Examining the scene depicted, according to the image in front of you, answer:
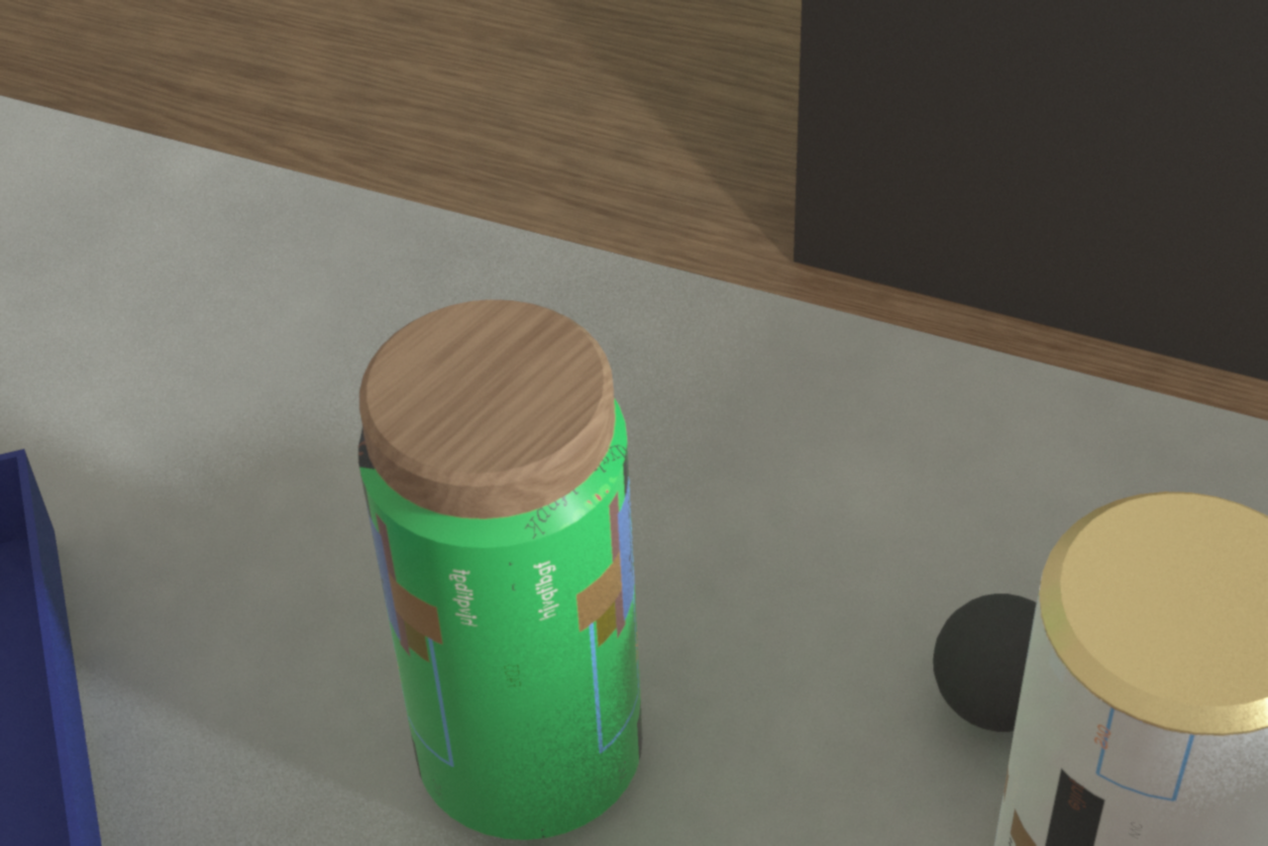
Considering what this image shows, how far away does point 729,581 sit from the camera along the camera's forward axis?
630mm

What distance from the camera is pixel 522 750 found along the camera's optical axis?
536 mm

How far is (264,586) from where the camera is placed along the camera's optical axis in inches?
24.94

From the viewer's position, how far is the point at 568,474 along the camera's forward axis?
1.547ft

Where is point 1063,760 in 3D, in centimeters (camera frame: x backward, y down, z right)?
(-48.3, 7.5, 9.6)

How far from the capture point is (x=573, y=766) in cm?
54.7

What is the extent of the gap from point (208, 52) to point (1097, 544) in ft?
5.903

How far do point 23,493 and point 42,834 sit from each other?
9.7 centimetres

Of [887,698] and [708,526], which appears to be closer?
[887,698]

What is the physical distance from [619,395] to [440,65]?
4.919ft

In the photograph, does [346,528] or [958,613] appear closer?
[958,613]

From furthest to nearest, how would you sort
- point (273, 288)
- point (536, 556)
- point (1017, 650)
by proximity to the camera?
point (273, 288), point (1017, 650), point (536, 556)

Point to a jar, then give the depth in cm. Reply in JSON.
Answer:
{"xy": [506, 563], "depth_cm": 48.0}

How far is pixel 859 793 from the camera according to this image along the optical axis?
580mm

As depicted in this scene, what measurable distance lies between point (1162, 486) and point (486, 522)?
0.845 ft

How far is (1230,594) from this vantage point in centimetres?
46.9

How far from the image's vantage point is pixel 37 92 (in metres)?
2.120

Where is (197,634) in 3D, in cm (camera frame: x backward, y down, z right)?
(-62.3, 6.1, -12.6)
